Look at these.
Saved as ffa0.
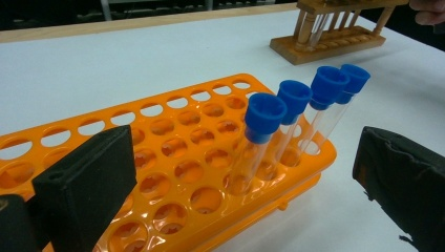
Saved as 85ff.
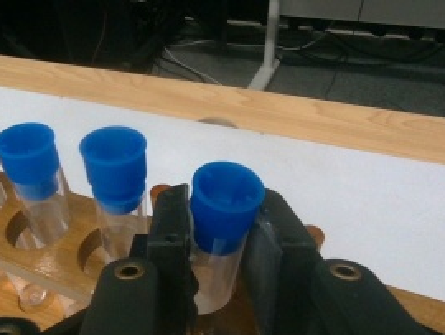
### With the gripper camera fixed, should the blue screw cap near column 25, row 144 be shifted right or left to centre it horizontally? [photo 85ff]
right

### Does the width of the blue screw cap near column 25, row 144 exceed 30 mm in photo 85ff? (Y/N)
N

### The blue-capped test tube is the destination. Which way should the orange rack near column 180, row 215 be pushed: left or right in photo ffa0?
right

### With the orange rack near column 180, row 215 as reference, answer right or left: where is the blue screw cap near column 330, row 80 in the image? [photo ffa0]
right

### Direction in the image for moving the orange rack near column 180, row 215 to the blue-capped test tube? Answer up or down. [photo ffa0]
up

